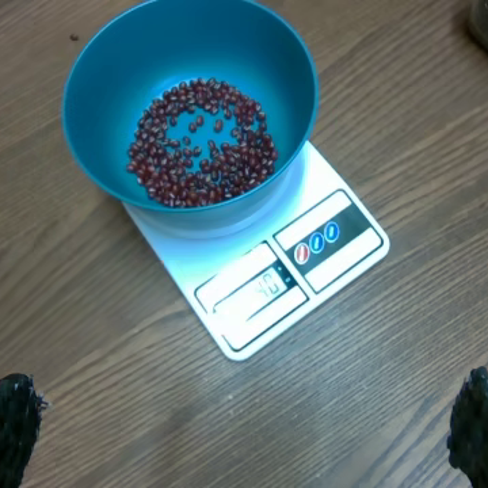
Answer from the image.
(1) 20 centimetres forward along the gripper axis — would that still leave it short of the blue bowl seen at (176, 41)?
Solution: yes
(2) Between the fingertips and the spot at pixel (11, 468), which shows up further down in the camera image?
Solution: the spot at pixel (11, 468)
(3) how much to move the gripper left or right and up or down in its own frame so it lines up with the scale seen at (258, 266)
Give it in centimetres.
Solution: 0.4 centimetres right, 8.8 centimetres down
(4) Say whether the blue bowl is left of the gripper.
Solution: yes
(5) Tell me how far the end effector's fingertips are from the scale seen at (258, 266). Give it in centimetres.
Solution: 23.7 centimetres
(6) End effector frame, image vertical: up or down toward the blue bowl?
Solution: up
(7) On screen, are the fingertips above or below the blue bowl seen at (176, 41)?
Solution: below
